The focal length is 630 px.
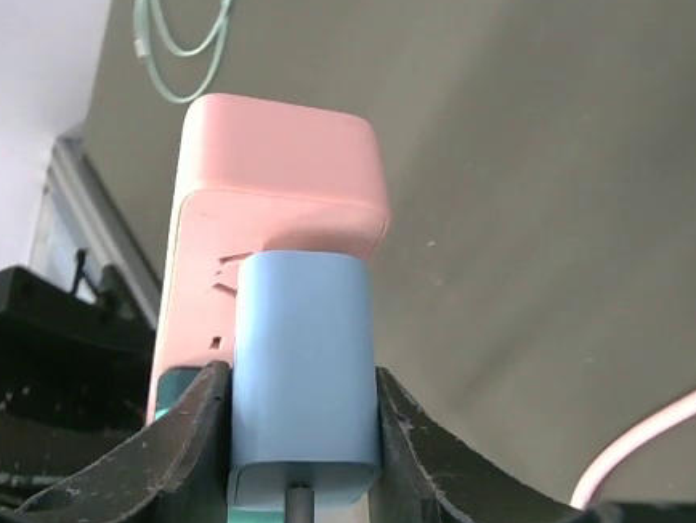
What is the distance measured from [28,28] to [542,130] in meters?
0.584

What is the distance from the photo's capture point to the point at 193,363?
0.585 feet

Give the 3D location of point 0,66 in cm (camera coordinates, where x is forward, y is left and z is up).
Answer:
(65.8, 36.9, 20.7)

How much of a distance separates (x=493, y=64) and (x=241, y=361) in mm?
236

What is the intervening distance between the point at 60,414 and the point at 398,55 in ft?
0.807

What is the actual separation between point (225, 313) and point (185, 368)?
0.084 ft

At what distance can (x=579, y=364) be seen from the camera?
280 mm

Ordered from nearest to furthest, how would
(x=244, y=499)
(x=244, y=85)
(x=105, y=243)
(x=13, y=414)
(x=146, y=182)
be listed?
(x=244, y=499) < (x=13, y=414) < (x=244, y=85) < (x=146, y=182) < (x=105, y=243)

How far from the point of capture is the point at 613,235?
0.876ft

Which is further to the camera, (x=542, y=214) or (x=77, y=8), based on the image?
(x=77, y=8)

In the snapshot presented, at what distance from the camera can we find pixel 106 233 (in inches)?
25.07

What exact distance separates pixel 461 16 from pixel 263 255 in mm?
231

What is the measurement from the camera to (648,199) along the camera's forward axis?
0.256m

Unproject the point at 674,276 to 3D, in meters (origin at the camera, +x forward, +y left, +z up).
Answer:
(0.250, -0.128, -0.006)

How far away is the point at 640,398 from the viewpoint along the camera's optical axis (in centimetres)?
26.2

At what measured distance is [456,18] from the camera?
1.043 feet

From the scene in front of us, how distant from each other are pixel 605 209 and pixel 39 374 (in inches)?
9.31

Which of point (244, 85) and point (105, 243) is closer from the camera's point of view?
point (244, 85)

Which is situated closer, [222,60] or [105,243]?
[222,60]

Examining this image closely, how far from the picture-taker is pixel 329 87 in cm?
38.8

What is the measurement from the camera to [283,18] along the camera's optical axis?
1.368ft

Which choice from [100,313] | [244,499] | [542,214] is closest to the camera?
[244,499]

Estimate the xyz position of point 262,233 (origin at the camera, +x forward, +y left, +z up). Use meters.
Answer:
(0.137, 0.019, 0.006)
